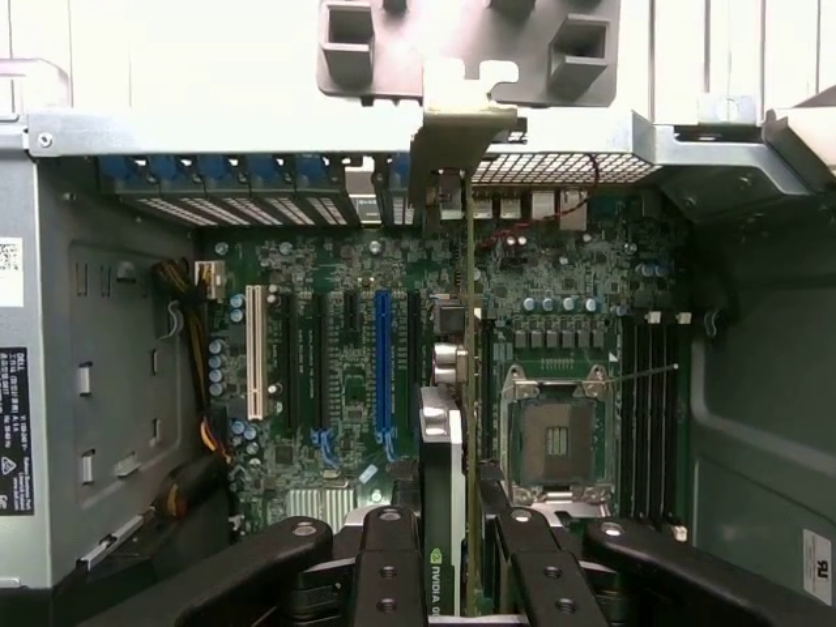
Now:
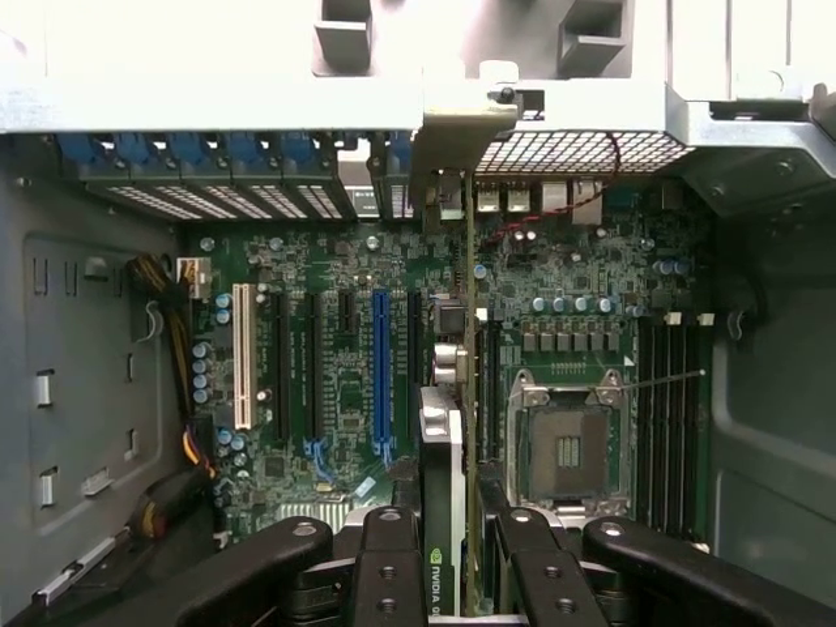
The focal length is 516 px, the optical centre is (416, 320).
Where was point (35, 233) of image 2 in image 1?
[78, 241]
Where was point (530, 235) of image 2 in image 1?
[522, 240]
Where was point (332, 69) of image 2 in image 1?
[337, 86]
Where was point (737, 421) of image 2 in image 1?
[713, 412]
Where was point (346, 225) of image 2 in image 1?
[351, 230]
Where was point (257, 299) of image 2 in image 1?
[269, 300]
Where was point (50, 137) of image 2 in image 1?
[90, 157]
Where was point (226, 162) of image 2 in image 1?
[246, 178]
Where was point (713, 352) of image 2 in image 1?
[692, 348]
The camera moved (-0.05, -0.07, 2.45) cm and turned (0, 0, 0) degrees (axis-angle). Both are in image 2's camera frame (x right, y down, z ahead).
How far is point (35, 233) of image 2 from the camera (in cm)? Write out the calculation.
Match in image 1: (78, 241)
Lens distortion: small
Corrected for the turn = (78, 241) rotated by (0, 0, 0) degrees = (78, 241)
Parallax in x = 78 − 35 = 43 px
Pixels from centre = 78 − 416 = -338 px
Depth = (focal length × move right − pixels from centre × move ahead) / parallax = (516 × (-0.05) − (-338) × 2.45) / 43 = (-25.8 − (-828.1)) / 43 = 802.3 / 43 = 18.7 cm
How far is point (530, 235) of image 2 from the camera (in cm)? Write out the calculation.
Match in image 1: (522, 240)
Lens distortion: small
Corrected for the turn = (522, 240) rotated by (0, 0, 0) degrees = (522, 240)
Parallax in x = 522 − 530 = -8 px, too small to triangulate
Depth ≈ 30.3 cm
